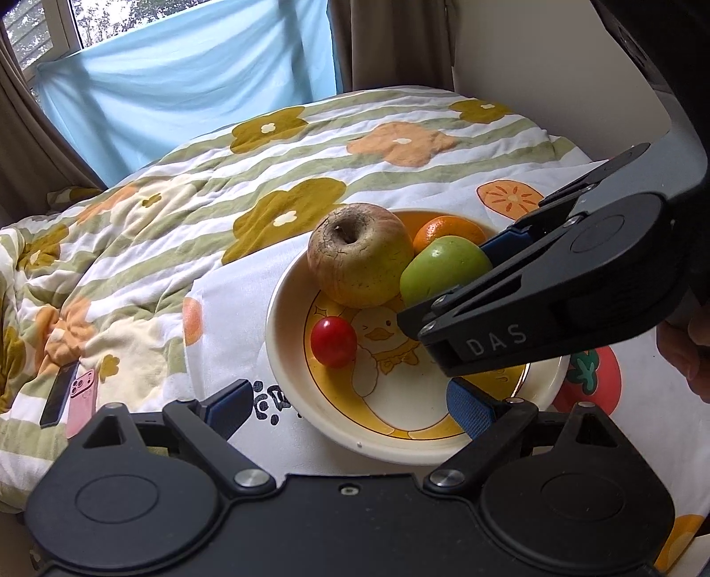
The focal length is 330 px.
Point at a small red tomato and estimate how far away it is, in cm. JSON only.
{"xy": [333, 342], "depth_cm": 19.7}
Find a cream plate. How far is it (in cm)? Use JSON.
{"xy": [284, 355], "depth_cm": 19.9}
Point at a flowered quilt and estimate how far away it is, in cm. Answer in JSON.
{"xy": [222, 178], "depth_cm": 81.9}
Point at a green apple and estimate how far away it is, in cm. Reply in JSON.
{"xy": [444, 269], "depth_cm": 16.2}
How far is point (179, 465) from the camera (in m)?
0.060
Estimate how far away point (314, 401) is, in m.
0.188
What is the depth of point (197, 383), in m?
0.219
